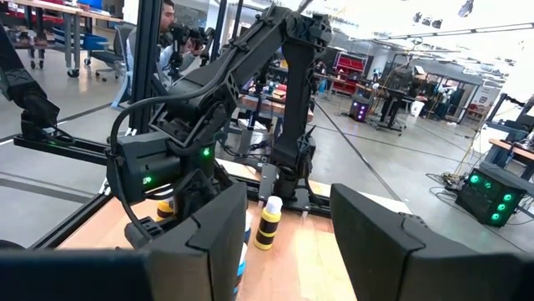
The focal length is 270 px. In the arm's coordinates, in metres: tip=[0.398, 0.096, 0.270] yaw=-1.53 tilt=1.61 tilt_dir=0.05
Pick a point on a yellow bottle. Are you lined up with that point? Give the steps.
Yellow bottle: at (267, 225)
Going straight down, the gripper lands: below the image
Error right in the image ~ 0.040 m
Error up in the image ~ 0.318 m
Image right, in the arm's axes = (cos(yaw), sin(yaw)) = (cos(-1.53), sin(-1.53)) = (0.041, -0.999)
Image up, in the arm's axes = (-sin(yaw), cos(yaw)) = (0.999, 0.041)
Move = error right * image right + error up * image up = 0.040 * (0.041, -0.999) + 0.318 * (0.999, 0.041) = (0.319, -0.027) m
Target = tip + move = (0.398, 0.096) + (0.319, -0.027) = (0.717, 0.069) m
Distance to move = sqrt(0.319**2 + (-0.027)**2) = 0.320 m
Lined up (within 0.02 m)? 0.320 >= 0.02, so no
